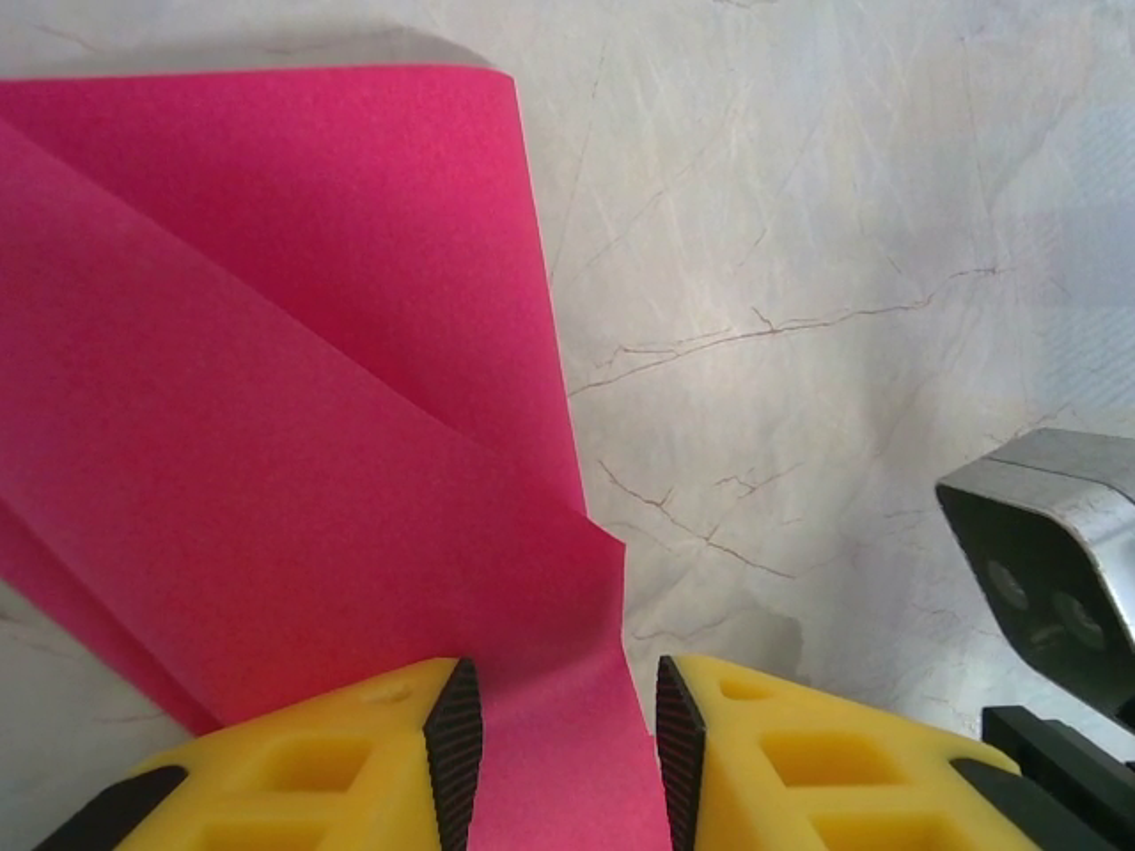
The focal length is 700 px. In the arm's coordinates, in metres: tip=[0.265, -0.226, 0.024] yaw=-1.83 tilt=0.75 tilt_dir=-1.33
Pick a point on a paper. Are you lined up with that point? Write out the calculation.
Paper: at (289, 470)
Where the gripper would land if lowered vertically: (535, 674)
Gap right in the image ≈ -0.032 m
Gap up in the image ≈ 0.033 m
Image right, in the arm's axes = (cos(yaw), sin(yaw)) = (cos(-1.83), sin(-1.83)) = (-0.256, -0.967)
Image up, in the arm's axes = (-sin(yaw), cos(yaw)) = (0.967, -0.256)
Move = gap right × image right + gap up × image up = -0.032 × (-0.256, -0.967) + 0.033 × (0.967, -0.256) = (0.040, 0.022) m
Goal = tip + move = (0.265, -0.226) + (0.040, 0.022) = (0.305, -0.204) m
Distance to move = √(0.040² + 0.022²) = 0.046 m
Lined up (within 0.02 m)? 0.046 ≥ 0.02, so no
